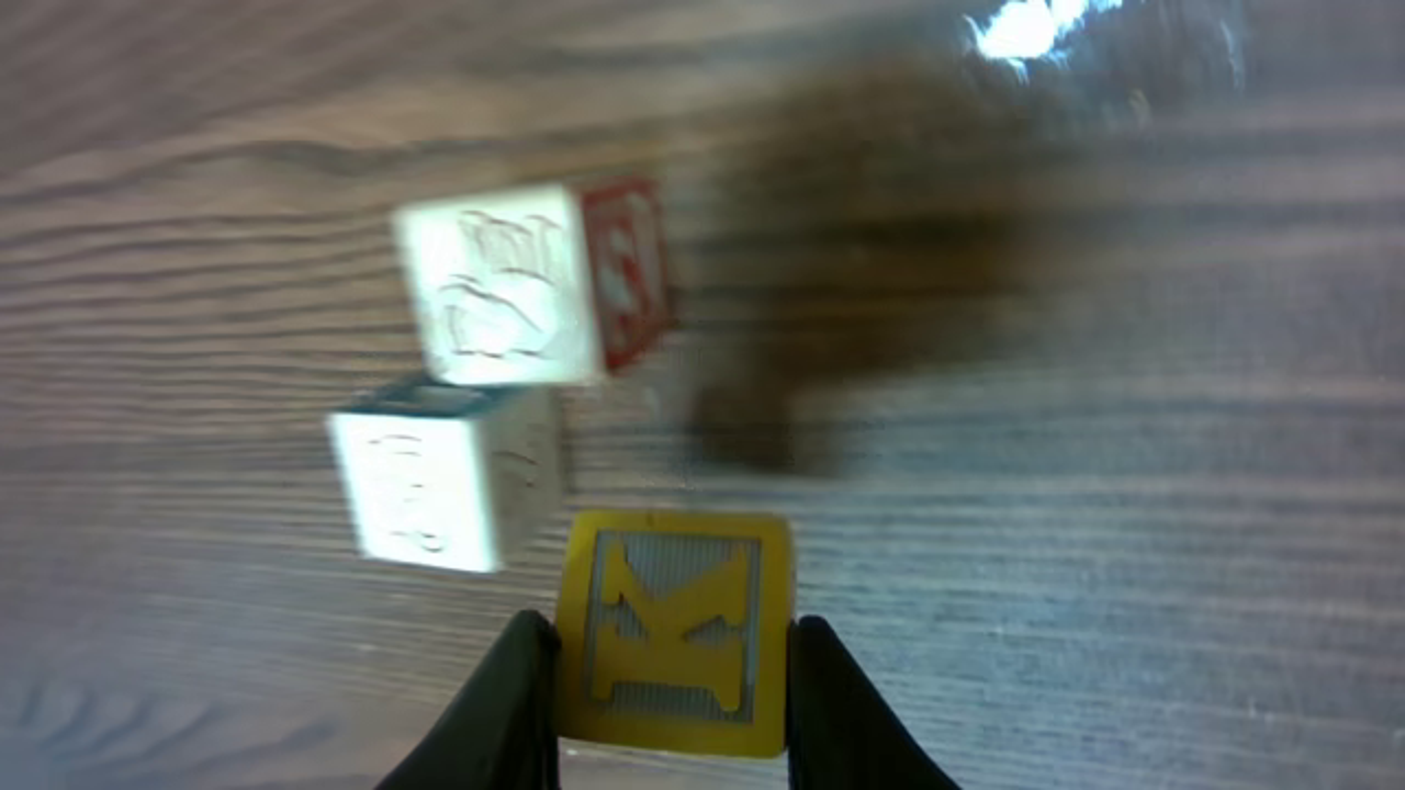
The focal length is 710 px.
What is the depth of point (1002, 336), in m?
0.118
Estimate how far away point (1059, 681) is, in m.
0.134
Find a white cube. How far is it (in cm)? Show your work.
Pixel: (446, 448)
Edges: (339, 464), (559, 485)
Size in the image = sqrt((559 - 339)^2 + (485 - 464)^2) = 221 px
Real size ≈ 4.2 cm
Distance = focal length * real size / size in the image = 710 * 4.2 / 221 = 13.5 cm
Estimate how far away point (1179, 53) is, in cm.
9.9
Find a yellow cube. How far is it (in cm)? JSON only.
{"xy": [675, 606], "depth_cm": 9.2}
